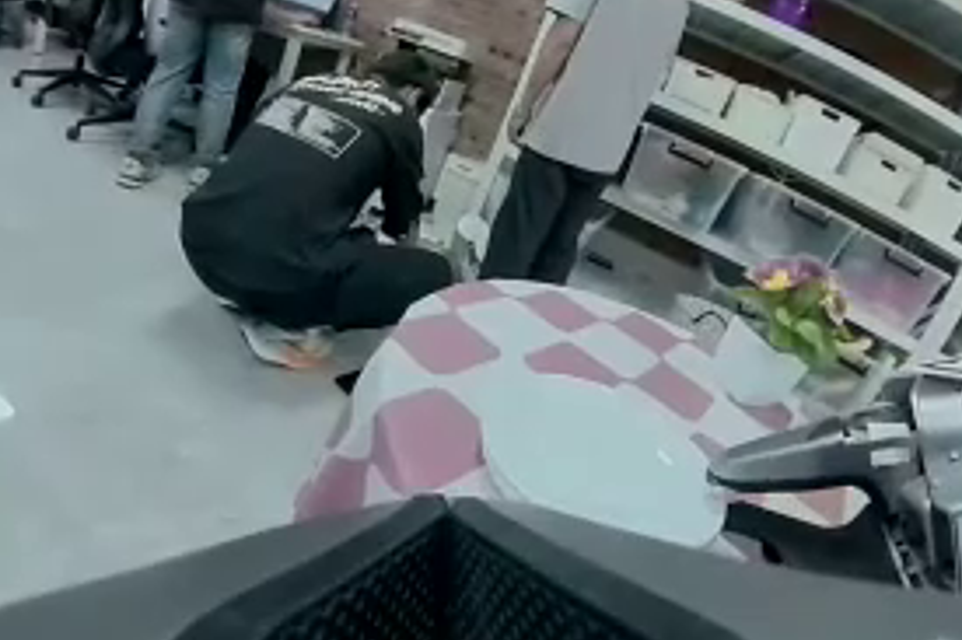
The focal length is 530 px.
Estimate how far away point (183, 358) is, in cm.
118.1
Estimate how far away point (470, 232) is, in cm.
184.7
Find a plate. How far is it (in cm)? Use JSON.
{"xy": [596, 466], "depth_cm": 29.3}
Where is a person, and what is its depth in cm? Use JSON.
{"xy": [295, 208], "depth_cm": 112.8}
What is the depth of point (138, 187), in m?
1.891
